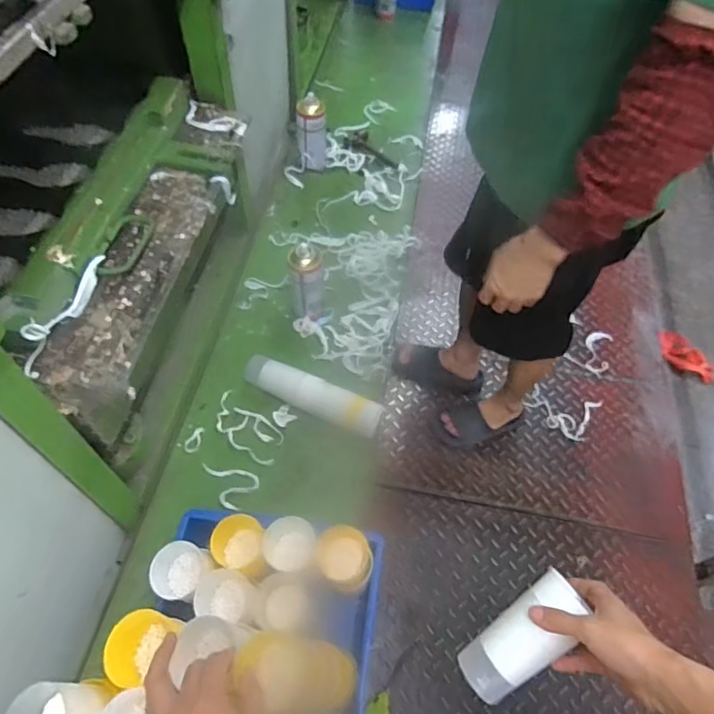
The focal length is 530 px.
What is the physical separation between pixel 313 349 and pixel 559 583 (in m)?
0.60

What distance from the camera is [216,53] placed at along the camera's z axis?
85.9 cm

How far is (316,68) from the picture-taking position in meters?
1.61

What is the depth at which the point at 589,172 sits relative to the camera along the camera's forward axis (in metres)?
0.59

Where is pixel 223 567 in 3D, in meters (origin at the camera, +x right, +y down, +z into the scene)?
(-0.158, 0.250, 0.634)

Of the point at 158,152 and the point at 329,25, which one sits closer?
the point at 158,152

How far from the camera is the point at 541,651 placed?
509 mm

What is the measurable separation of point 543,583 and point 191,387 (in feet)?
2.08

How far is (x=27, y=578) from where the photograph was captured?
54.0 cm

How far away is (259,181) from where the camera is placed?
1258 mm

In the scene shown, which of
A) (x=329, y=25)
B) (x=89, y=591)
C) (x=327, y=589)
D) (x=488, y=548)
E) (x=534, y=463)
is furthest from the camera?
(x=329, y=25)

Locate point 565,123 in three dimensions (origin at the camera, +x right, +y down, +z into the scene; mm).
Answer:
(268, -301, 688)

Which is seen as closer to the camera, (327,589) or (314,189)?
(327,589)

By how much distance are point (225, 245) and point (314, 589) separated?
72.9cm

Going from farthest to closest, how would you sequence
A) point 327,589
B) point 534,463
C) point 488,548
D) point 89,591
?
1. point 534,463
2. point 488,548
3. point 89,591
4. point 327,589

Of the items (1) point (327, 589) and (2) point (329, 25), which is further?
(2) point (329, 25)

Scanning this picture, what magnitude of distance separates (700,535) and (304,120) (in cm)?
161.8

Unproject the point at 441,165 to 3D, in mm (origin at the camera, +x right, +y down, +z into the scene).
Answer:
(314, -712, 1984)

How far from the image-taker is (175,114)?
836 millimetres

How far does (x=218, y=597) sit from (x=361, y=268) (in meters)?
0.69

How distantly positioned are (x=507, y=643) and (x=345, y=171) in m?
1.07

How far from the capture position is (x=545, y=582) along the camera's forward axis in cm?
54.0

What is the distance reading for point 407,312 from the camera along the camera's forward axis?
1.53 meters
